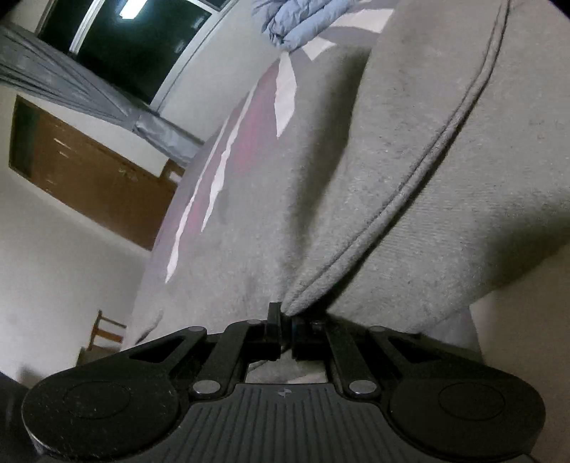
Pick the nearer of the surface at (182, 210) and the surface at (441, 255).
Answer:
the surface at (441, 255)
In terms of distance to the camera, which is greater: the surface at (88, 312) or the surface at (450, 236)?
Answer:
the surface at (88, 312)
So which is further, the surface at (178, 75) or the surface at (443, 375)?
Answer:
the surface at (178, 75)
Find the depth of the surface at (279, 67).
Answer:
686 millimetres
